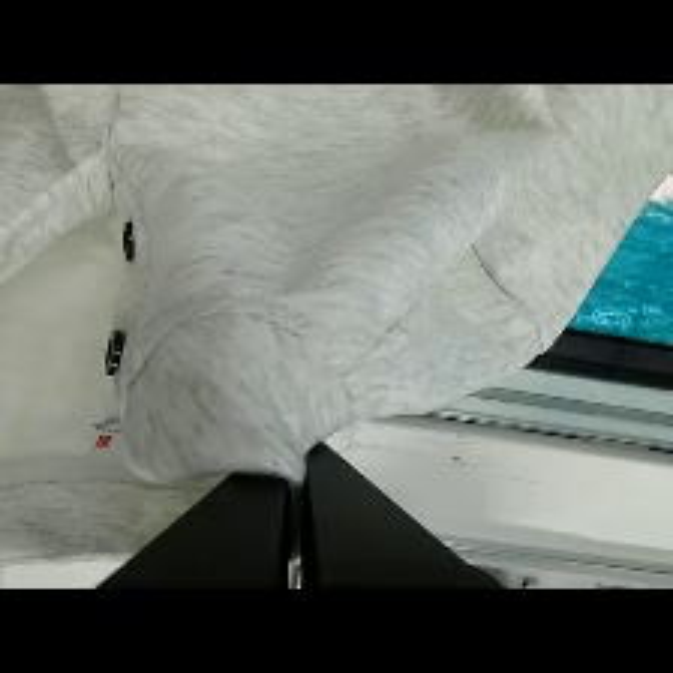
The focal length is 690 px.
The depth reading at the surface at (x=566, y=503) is 424mm.
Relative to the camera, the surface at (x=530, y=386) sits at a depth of 392mm.
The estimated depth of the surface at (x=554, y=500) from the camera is 423mm.
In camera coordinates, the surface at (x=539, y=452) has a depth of 409mm.
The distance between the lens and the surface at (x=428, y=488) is 417mm.
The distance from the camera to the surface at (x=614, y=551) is 440mm.
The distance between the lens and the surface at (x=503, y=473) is 414mm.
